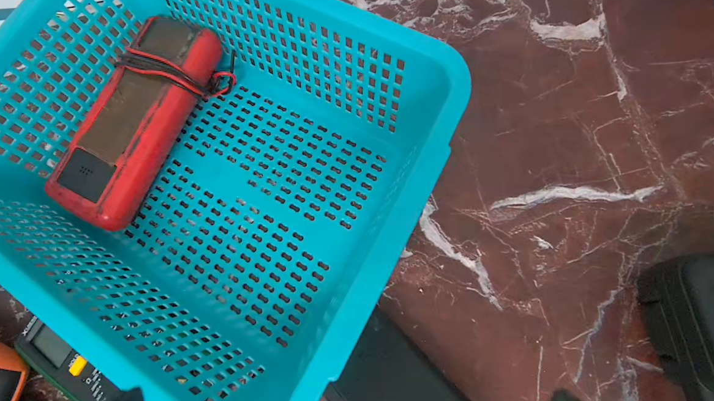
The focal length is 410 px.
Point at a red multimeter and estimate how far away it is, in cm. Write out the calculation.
Location: (104, 175)
Edges: (69, 211), (207, 28)
Span in pixels = √((207 - 69)² + (211 - 28)²) = 229 px
Real span ≈ 18.8 cm
Distance from the camera = focal length · real span / span in pixels = 410 · 18.8 / 229 = 33.7 cm
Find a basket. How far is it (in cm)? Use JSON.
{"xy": [214, 305], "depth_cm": 33.7}
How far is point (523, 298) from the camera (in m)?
0.311
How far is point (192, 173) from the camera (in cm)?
38.2
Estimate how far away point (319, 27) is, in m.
0.310
